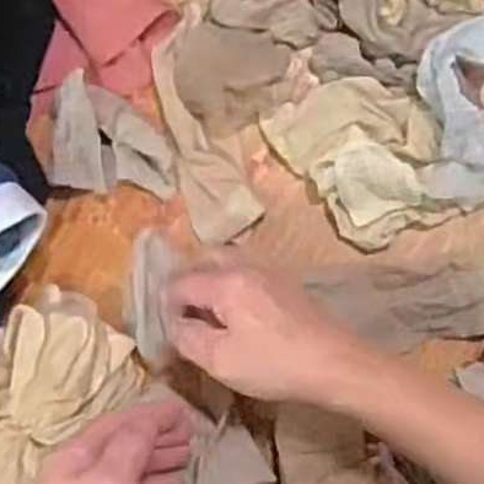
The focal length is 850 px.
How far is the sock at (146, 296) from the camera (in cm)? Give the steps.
Edge pixels: (159, 230), (146, 362)
Real span ≈ 8.8 cm
Span in pixels = √((159 - 146)² + (362 - 230)²) = 133 px
Depth = focal length · real span / span in pixels = 850 · 8.8 / 133 = 56.2 cm
